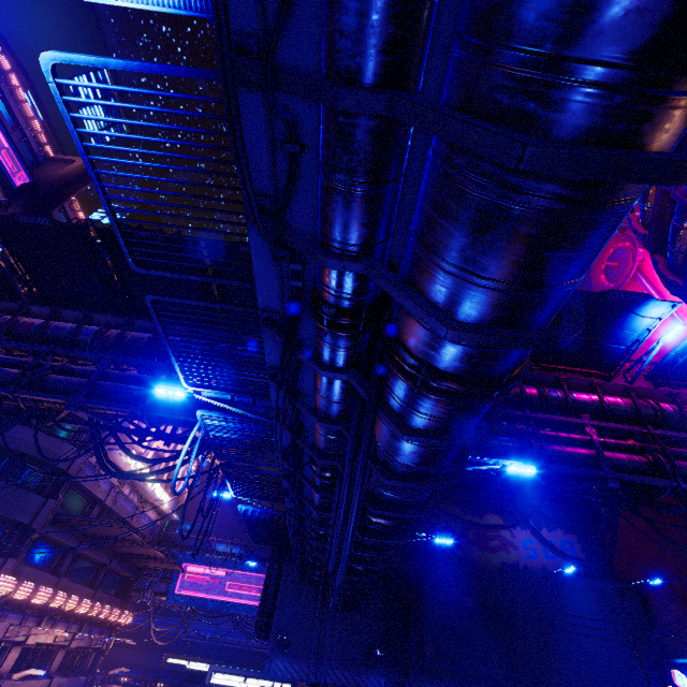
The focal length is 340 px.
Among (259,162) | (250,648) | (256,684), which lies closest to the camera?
(259,162)

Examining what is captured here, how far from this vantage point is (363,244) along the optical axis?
3.73 meters

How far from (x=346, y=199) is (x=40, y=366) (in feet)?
58.7

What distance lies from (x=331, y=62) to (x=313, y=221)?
2.00m

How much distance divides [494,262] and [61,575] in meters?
31.2

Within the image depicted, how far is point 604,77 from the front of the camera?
6.16 ft

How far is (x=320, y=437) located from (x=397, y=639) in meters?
18.1

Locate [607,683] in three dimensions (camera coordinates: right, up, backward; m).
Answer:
(13.16, -16.97, -17.16)

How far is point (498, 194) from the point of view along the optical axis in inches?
97.2

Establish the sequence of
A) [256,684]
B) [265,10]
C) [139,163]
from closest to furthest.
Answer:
[265,10]
[139,163]
[256,684]

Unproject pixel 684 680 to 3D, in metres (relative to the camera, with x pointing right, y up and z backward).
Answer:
(16.20, -16.00, -16.33)

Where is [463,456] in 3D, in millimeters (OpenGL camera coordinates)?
(2100, -1987, -6027)

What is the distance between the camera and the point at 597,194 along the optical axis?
2.32 meters

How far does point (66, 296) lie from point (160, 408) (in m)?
7.84

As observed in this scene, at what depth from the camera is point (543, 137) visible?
2.13 meters

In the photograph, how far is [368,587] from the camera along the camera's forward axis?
14.2m

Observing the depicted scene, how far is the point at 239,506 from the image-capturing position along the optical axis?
48.0 ft

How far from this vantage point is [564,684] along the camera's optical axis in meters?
17.0

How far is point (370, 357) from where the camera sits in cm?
555

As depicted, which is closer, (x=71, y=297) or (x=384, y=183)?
(x=384, y=183)

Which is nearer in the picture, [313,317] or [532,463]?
[313,317]

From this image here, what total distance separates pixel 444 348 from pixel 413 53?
2.53 meters

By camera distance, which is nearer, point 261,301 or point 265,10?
point 265,10
